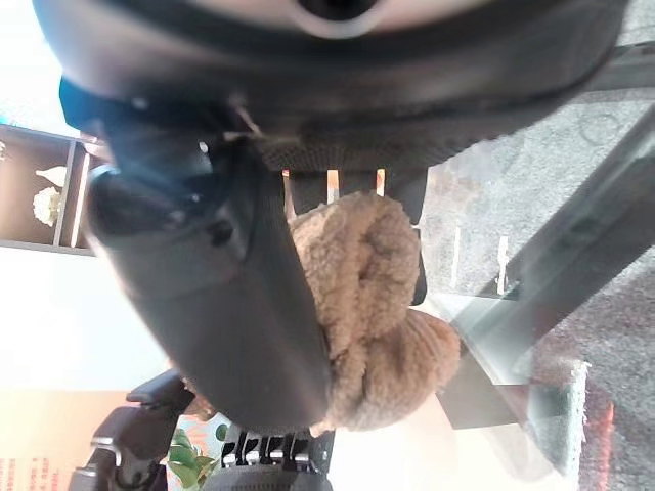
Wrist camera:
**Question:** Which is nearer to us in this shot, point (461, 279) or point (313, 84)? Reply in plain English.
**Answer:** Point (313, 84) is closest.

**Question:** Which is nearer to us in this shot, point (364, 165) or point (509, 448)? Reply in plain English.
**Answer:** Point (364, 165) is closest.

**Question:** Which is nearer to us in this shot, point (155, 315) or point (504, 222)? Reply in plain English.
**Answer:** Point (155, 315) is closest.

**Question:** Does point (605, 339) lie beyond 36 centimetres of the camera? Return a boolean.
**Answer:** false

